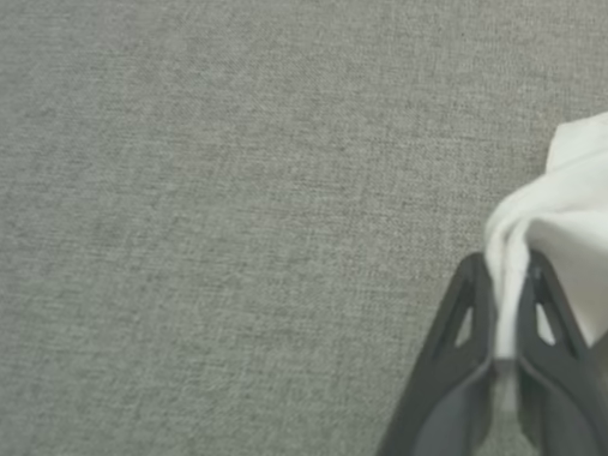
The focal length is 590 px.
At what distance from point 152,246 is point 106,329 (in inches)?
0.90

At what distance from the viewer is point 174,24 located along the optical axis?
219mm

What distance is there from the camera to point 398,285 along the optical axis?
0.143m

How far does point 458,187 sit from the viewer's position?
0.507 ft

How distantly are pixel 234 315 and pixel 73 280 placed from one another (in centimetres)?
4.2

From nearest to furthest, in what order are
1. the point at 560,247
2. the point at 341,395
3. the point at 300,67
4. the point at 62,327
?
1. the point at 560,247
2. the point at 341,395
3. the point at 62,327
4. the point at 300,67

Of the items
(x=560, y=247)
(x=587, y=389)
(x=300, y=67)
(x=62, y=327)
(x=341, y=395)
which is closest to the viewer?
(x=587, y=389)

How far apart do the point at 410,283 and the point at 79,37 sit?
149mm

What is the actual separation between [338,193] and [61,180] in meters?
0.076

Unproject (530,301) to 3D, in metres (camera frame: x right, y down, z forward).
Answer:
(0.033, 0.011, 0.081)

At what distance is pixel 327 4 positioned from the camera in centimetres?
21.2

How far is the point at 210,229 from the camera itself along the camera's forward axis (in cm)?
16.4

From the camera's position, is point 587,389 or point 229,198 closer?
point 587,389

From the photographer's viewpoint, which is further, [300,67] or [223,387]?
[300,67]

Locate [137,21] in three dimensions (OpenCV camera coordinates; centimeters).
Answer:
(-5.5, -7.1, 22.5)

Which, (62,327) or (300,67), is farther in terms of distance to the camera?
(300,67)

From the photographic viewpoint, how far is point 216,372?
143 mm

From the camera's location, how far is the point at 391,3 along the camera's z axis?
207mm

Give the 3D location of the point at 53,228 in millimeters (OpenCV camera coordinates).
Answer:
(-62, 0, 174)

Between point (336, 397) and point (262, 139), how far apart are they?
8.0cm

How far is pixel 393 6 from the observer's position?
20.5 cm

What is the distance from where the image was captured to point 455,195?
154 mm

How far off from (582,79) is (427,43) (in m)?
0.052
